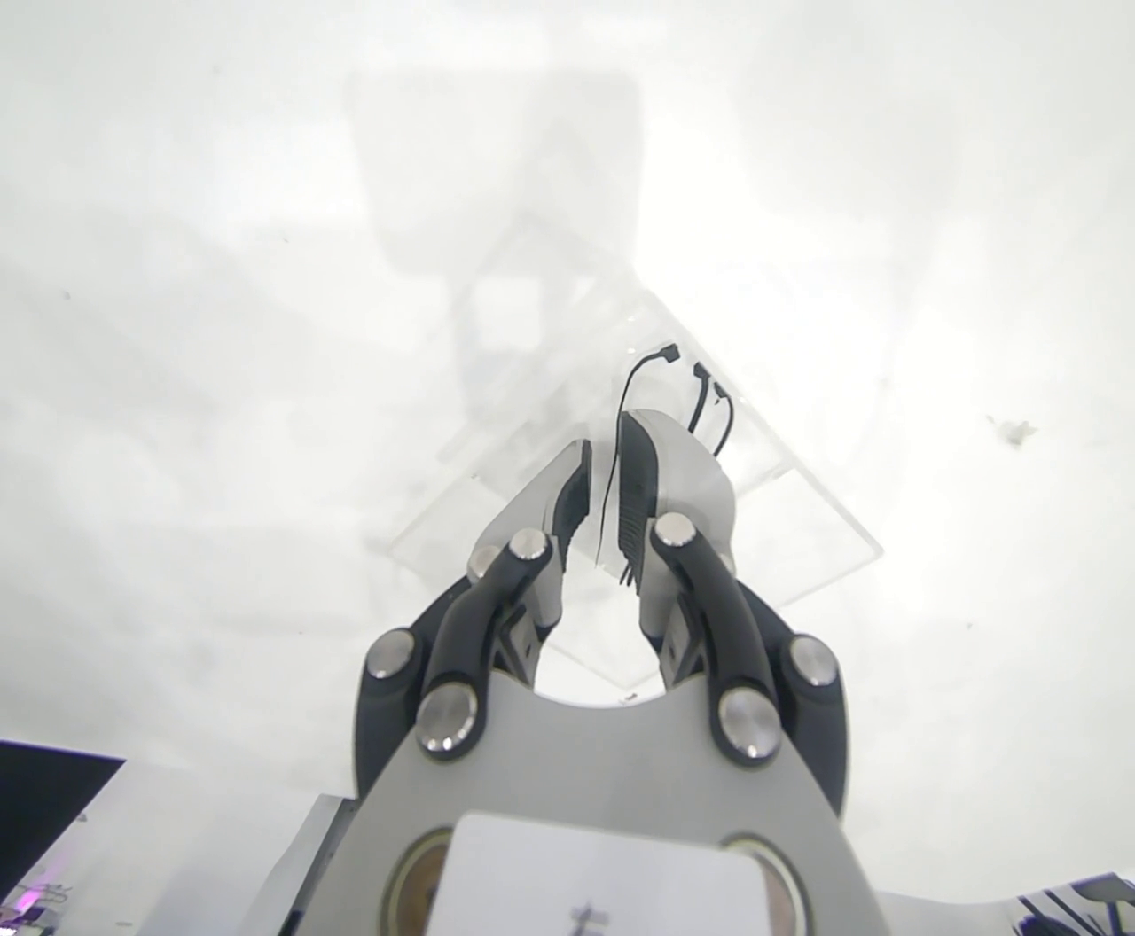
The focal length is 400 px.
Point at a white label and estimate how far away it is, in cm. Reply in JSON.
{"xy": [514, 876], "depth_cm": 4.4}
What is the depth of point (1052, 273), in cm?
11.0
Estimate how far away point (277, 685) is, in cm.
20.5
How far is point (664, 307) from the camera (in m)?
0.115
